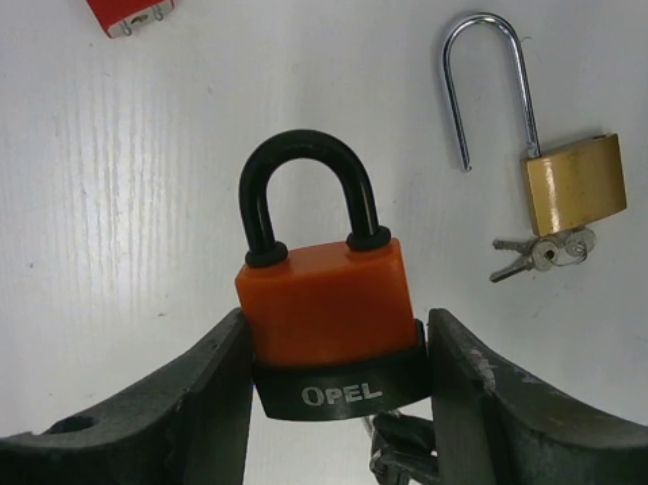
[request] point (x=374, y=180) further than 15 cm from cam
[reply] Yes.
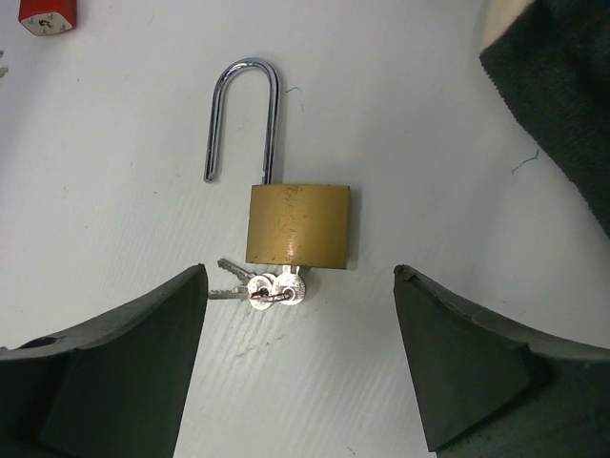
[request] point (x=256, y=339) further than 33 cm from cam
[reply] No.
